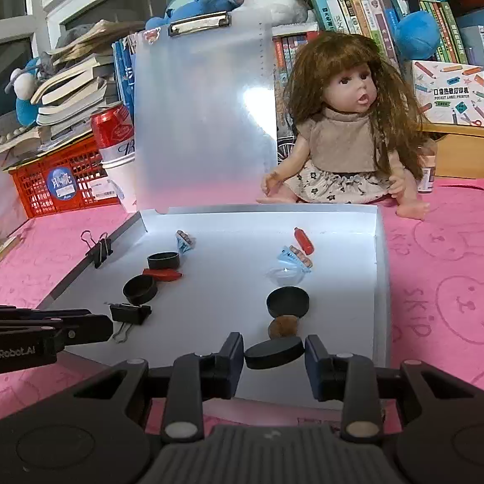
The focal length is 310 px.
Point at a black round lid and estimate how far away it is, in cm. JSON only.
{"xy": [289, 300], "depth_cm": 24.6}
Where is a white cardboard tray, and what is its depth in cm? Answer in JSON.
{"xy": [219, 296], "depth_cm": 27.1}
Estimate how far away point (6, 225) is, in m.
0.55
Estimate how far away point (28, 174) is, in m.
0.55
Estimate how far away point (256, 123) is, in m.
0.40
